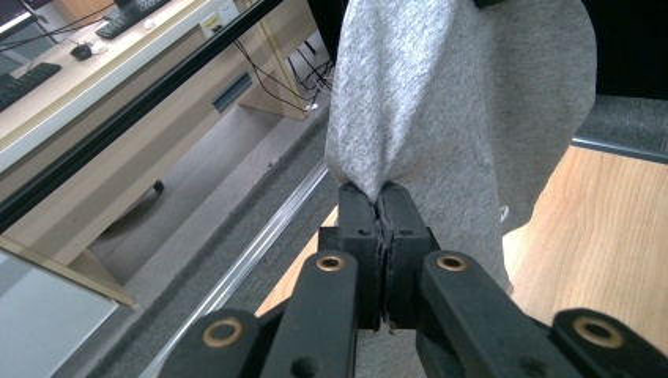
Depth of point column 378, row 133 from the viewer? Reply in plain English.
That's 9.9 cm.
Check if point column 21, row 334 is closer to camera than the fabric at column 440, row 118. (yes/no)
no
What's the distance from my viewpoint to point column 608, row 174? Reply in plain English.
Close to 48.0 cm.
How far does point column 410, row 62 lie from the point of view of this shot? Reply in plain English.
I'd estimate 9.7 cm.
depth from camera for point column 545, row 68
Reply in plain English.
Roughly 17.1 cm.
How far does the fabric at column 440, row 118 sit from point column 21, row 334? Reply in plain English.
Roughly 149.3 cm.
